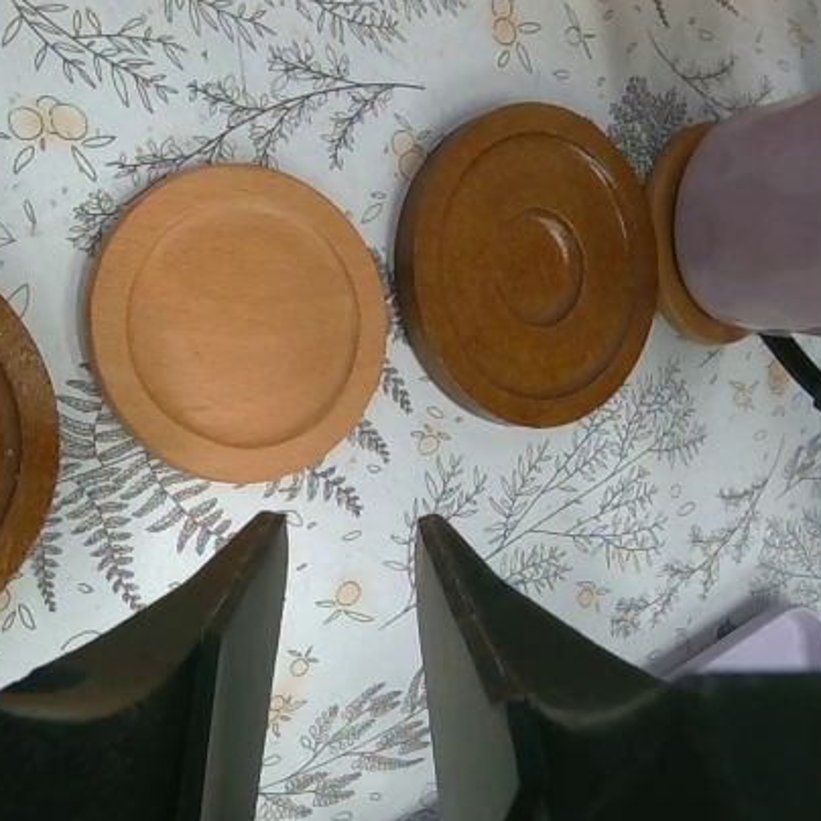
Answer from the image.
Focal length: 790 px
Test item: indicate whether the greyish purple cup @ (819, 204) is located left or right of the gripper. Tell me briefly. It's right for the greyish purple cup @ (819, 204).
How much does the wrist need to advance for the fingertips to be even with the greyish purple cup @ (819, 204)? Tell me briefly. 0.13 m forward.
